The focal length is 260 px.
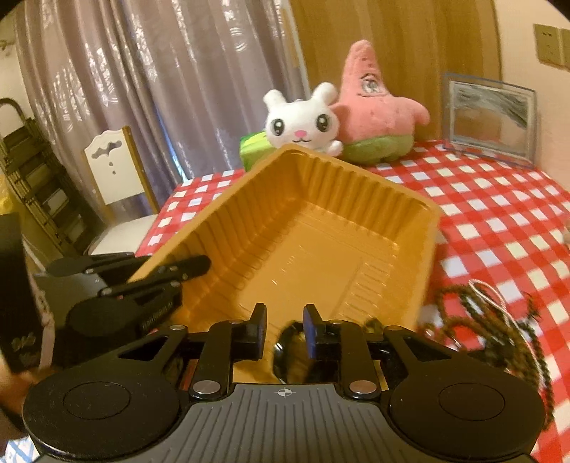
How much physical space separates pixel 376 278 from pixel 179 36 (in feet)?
4.91

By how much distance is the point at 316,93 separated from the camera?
402mm

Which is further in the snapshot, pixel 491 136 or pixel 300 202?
pixel 491 136

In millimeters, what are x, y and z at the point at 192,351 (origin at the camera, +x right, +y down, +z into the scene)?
(-30, 34, 79)

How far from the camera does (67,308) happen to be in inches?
4.75

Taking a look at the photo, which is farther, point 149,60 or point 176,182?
point 176,182

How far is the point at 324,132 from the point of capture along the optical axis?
0.41 m

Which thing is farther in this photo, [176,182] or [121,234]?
[176,182]

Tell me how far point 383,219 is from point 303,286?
0.13m

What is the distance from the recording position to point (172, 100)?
4.120 ft

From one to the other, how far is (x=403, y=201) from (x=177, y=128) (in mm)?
1461

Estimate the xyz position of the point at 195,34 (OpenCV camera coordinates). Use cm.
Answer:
(-46.8, -110.8, 100.5)

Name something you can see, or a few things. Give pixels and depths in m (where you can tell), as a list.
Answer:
- chair [114, 178]: 1.237 m
- tray [302, 228]: 0.339 m
- dark bracelet [290, 352]
- white chain [503, 308]

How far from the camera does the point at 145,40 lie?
0.98 meters

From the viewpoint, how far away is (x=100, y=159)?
46.07 inches

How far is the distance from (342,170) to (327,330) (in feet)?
0.86

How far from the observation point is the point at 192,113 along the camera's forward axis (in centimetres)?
131.1

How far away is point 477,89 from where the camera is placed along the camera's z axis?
1.233 ft
